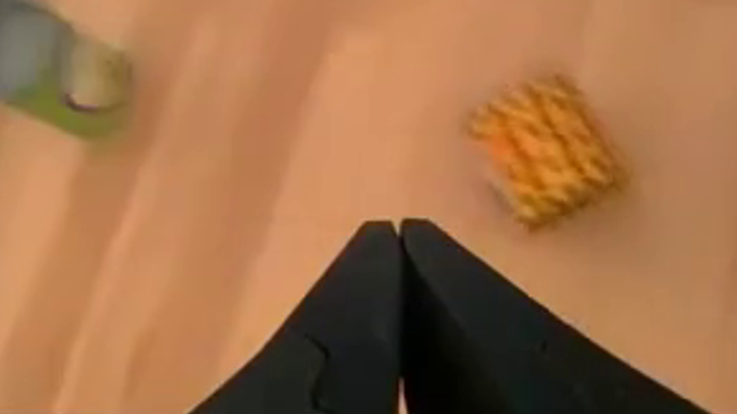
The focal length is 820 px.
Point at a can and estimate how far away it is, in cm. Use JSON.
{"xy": [36, 64], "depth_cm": 46.6}
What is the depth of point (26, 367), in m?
0.500
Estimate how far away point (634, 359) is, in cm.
39.7
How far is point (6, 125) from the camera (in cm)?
55.9
